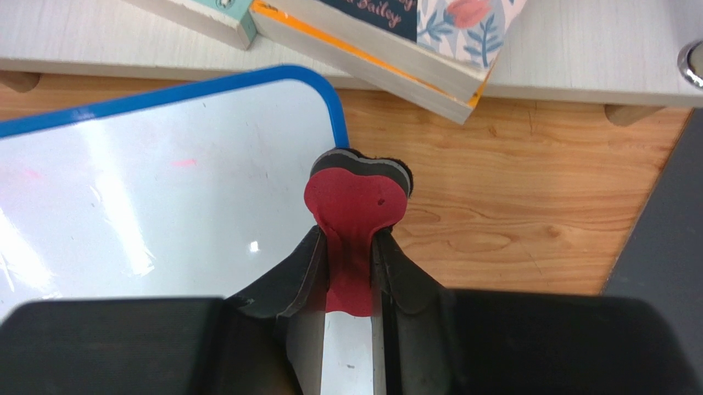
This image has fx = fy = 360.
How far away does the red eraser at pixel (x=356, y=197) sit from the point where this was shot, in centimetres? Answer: 12.4 cm, roughly.
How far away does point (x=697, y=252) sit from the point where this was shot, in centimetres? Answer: 24.2 cm, roughly.
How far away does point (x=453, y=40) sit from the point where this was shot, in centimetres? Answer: 15.1 cm, roughly.
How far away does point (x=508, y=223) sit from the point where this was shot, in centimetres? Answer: 25.2 cm, roughly.
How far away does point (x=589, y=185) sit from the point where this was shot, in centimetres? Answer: 25.7 cm, roughly.
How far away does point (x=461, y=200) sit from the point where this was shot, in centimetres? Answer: 25.6 cm, roughly.
